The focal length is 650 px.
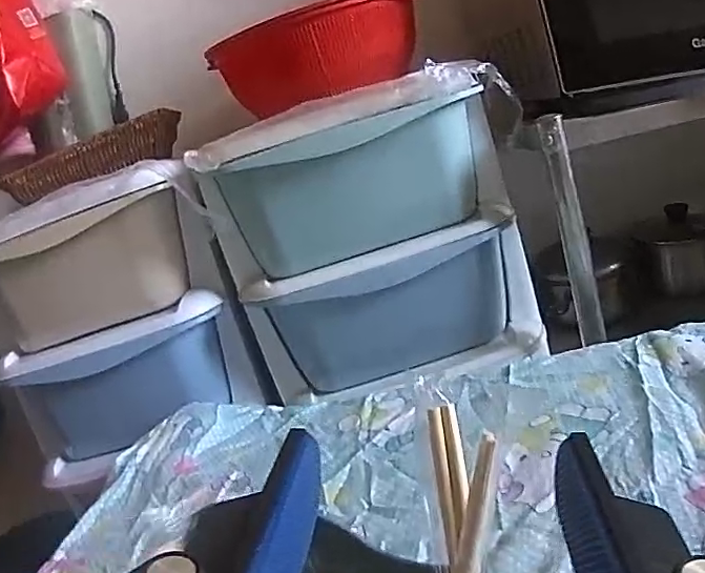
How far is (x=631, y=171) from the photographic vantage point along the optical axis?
1.067 meters

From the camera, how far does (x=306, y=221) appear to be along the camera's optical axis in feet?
2.330

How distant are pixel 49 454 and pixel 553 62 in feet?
2.736

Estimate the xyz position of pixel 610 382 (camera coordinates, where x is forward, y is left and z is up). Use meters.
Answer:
(0.518, -0.220, -0.082)

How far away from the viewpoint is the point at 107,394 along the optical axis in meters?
0.764

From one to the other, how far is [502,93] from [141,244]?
45.8cm

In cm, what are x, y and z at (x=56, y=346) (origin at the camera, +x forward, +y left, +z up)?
(77.2, 38.5, -7.5)

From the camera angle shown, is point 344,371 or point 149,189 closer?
point 149,189

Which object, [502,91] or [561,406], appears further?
[502,91]

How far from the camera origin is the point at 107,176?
717mm

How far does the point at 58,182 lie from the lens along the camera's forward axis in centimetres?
75.1

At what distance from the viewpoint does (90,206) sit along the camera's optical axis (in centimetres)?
69.9

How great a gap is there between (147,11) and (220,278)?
49.9cm

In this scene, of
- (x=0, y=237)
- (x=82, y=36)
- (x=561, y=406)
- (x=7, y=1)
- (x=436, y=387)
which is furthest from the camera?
(x=82, y=36)

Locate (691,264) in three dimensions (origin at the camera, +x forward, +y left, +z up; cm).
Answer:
(93.0, -53.8, 3.6)

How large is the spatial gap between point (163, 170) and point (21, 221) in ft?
0.628

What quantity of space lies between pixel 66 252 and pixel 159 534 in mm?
369

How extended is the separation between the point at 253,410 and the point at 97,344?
218mm

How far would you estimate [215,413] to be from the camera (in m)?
0.687

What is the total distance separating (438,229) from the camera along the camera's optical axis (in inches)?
28.73

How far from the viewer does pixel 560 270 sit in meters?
0.980

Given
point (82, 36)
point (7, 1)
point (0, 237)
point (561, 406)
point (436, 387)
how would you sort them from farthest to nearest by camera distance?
point (82, 36) → point (7, 1) → point (0, 237) → point (436, 387) → point (561, 406)
